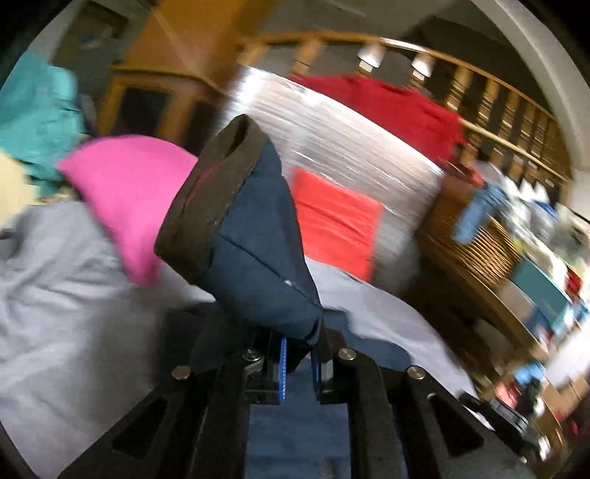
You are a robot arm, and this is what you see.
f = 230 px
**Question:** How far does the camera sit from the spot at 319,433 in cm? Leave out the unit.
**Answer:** 21.7

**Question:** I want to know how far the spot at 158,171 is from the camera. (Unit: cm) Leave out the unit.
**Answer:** 34.9

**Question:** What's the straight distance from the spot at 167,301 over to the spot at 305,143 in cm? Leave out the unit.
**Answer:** 75.6

